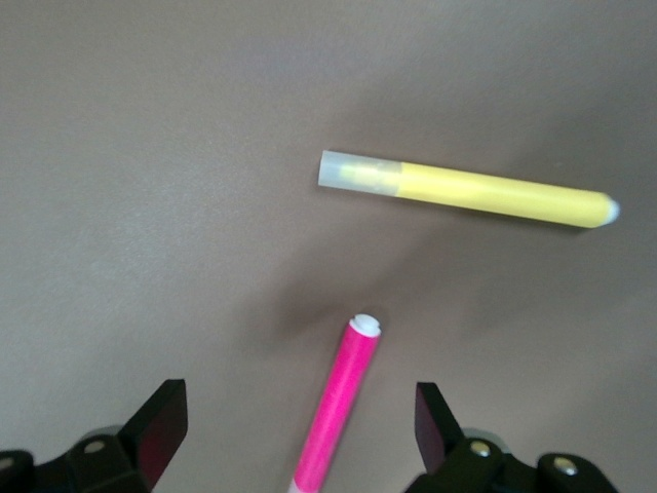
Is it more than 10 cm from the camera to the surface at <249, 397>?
Yep.
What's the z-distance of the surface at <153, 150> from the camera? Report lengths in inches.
The depth of the surface at <153, 150> is 7.1 in.
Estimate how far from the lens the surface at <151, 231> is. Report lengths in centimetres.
The z-distance from the camera to the surface at <151, 231> is 18.9 cm.
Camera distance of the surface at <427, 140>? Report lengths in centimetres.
In camera coordinates, the surface at <427, 140> has a depth of 17.9 cm.
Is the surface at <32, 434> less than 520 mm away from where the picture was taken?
Yep.
